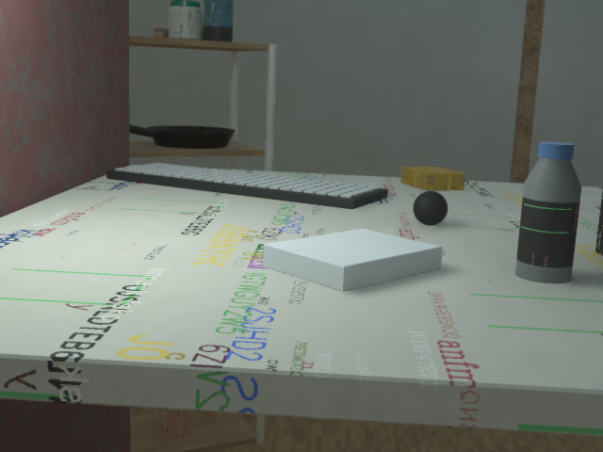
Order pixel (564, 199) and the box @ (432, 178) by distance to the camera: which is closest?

pixel (564, 199)

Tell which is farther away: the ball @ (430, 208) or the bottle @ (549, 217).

the ball

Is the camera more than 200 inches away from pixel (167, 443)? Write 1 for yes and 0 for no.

0

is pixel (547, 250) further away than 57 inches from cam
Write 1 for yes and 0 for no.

0

